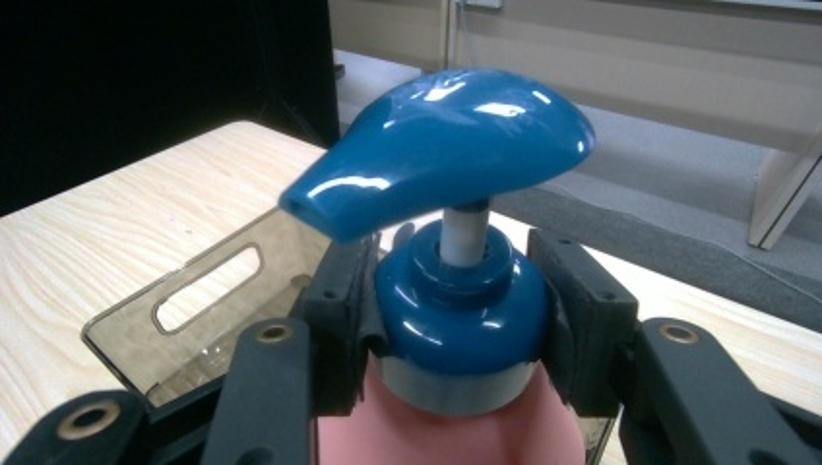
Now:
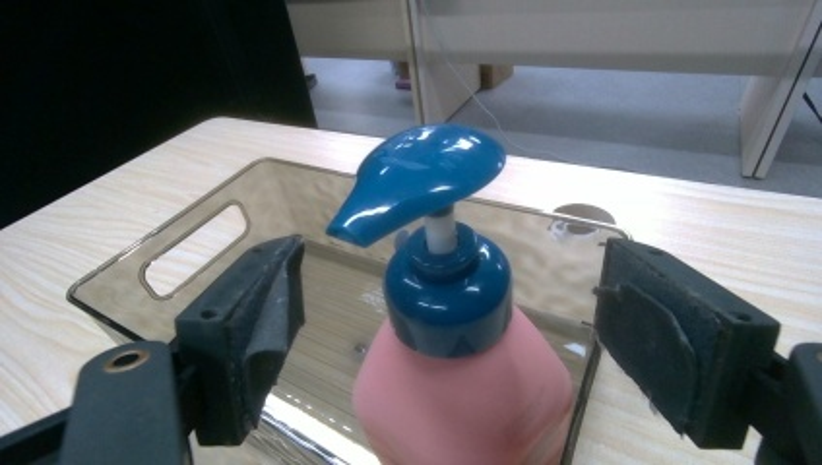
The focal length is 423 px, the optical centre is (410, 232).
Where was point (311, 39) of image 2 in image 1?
[347, 34]
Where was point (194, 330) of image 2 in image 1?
on the gripper
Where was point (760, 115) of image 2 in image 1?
[777, 188]
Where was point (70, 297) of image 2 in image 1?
[84, 335]
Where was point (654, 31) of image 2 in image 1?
[686, 88]
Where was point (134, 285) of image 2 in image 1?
[146, 321]
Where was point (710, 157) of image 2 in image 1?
[720, 219]
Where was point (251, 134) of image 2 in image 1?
[275, 147]
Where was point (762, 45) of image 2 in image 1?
[791, 121]
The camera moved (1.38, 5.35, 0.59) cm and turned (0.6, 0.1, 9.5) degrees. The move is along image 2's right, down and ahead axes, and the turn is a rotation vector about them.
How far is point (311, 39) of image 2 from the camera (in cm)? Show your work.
Same point in image 1: (347, 34)
Lens distortion: small
With the camera's turn undone = (347, 34) rotated by (-0.6, -0.1, -9.5) degrees = (315, 52)
Shift in y = 52 − 39 = 13 px
Pixels from centre = 52 − 232 = -180 px
Depth = (focal length × move down − pixels from centre × move ahead) / shift = (423 × 5.35 − (-180) × 0.59) / 13 = (2263.05 − (-106.2)) / 13 = 2369.25 / 13 = 182.2 cm
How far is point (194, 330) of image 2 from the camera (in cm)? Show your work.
Same point in image 1: it moves with the camera, so can't triangulate
Depth by eye ≈ 6.5 cm
